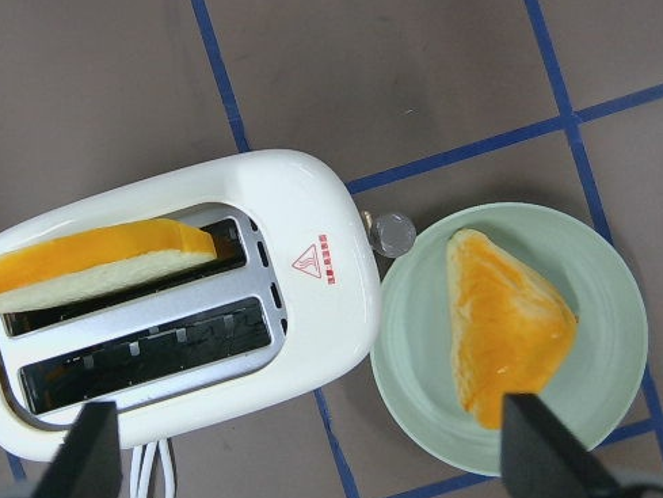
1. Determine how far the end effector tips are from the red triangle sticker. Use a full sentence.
The straight-line distance between the gripper tips and the red triangle sticker is 15.6 centimeters.
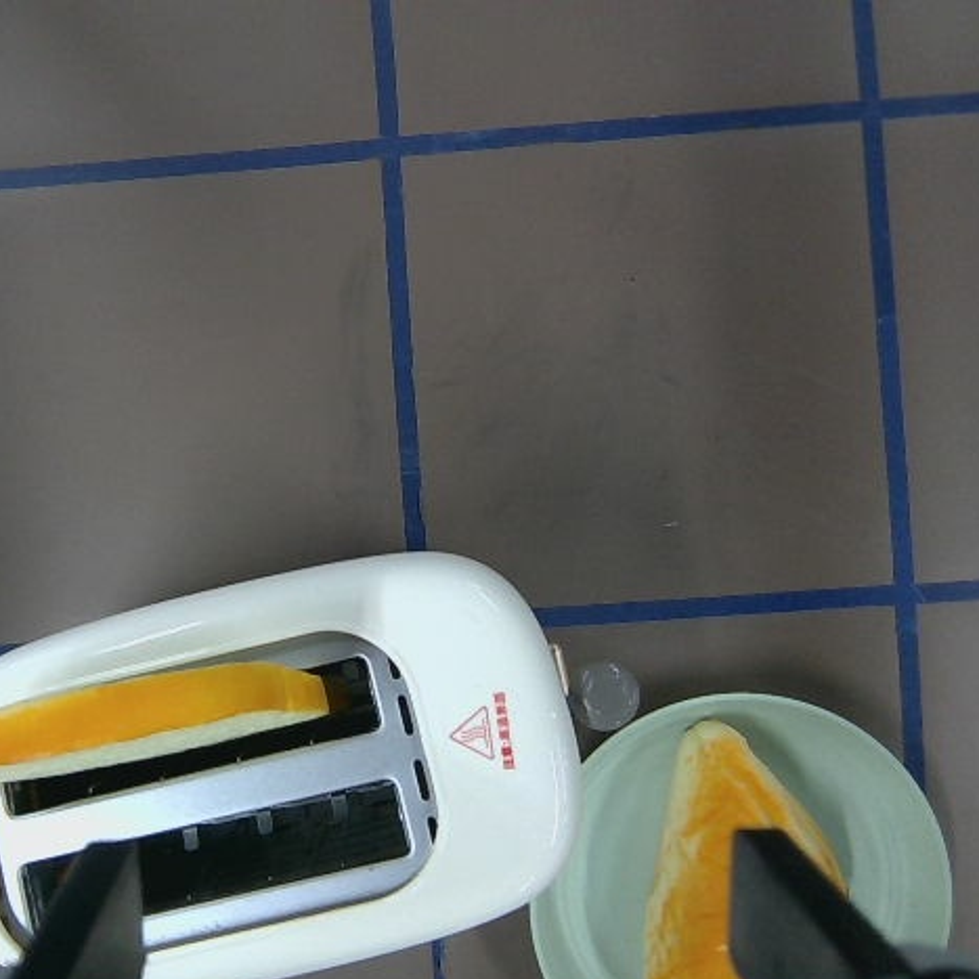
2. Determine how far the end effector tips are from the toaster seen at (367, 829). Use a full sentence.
The straight-line distance between the gripper tips and the toaster is 18.6 centimeters.
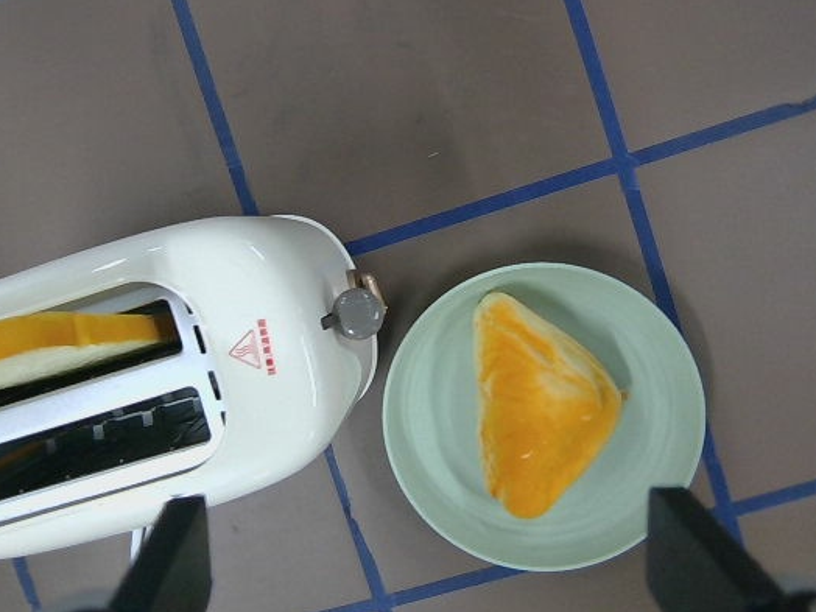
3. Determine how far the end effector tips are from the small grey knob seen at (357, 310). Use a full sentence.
The straight-line distance between the gripper tips and the small grey knob seen at (357, 310) is 18.2 centimeters.
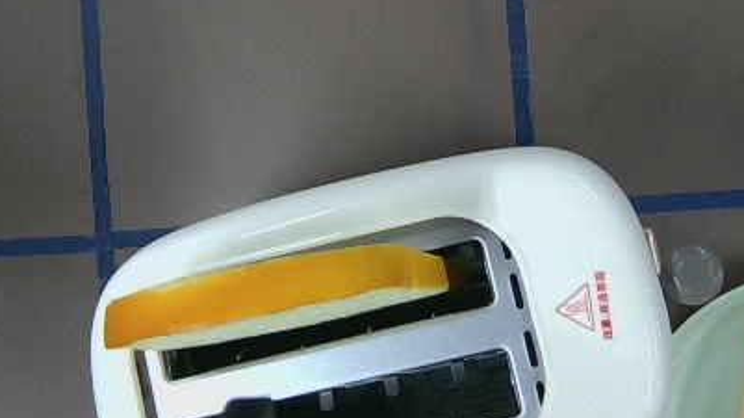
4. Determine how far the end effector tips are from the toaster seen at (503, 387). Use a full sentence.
The straight-line distance between the gripper tips and the toaster is 18.6 centimeters.
